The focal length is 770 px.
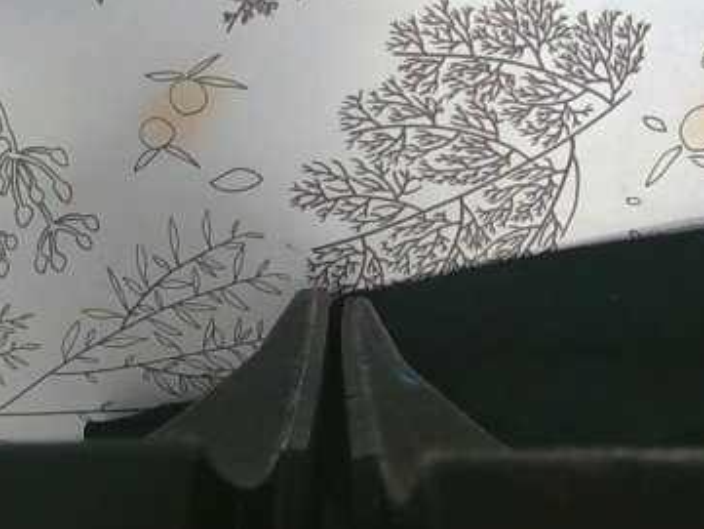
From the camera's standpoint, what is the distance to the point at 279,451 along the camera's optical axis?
76 millimetres

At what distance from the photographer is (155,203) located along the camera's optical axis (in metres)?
0.14

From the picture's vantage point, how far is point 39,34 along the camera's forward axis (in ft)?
0.43

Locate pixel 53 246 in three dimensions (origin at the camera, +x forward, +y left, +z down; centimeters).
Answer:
(14.6, 5.7, -0.3)

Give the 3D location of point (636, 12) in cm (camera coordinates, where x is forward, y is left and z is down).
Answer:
(13.4, -5.1, -4.5)

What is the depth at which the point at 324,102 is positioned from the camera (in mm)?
138

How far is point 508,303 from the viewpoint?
0.15 m

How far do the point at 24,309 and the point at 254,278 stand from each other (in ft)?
0.15

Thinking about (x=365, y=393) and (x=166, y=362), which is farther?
(x=166, y=362)

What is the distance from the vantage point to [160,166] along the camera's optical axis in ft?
0.46

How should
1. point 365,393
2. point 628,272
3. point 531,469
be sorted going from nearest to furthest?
point 531,469 → point 365,393 → point 628,272

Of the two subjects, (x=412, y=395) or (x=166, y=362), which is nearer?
(x=412, y=395)

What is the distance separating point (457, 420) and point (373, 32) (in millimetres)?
75

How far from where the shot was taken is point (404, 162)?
143 mm

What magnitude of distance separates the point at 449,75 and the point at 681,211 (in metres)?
0.05

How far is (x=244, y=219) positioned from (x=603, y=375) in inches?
3.08

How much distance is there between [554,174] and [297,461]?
0.09 metres

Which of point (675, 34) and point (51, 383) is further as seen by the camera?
point (51, 383)

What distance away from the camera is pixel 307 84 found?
0.14m

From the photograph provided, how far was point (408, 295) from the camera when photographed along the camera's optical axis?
0.15 m

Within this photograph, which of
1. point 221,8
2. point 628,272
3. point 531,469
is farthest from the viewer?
point 628,272

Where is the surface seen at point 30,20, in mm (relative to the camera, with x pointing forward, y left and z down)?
(130, 56, -43)

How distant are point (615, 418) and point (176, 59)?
0.11 m
